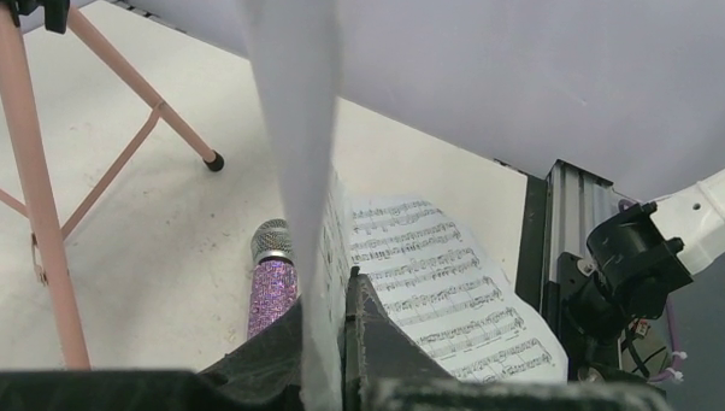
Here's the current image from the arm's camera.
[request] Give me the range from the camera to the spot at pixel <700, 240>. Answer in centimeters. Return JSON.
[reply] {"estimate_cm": 45.3}
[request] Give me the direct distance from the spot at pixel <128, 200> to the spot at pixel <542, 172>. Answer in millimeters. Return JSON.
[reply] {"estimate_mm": 606}
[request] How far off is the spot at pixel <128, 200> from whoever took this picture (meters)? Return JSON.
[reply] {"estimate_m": 0.537}
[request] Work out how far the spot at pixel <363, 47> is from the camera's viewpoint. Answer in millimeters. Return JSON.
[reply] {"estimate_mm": 798}
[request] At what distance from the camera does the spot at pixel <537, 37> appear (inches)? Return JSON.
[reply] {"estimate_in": 28.2}
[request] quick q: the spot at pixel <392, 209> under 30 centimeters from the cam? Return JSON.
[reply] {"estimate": false}
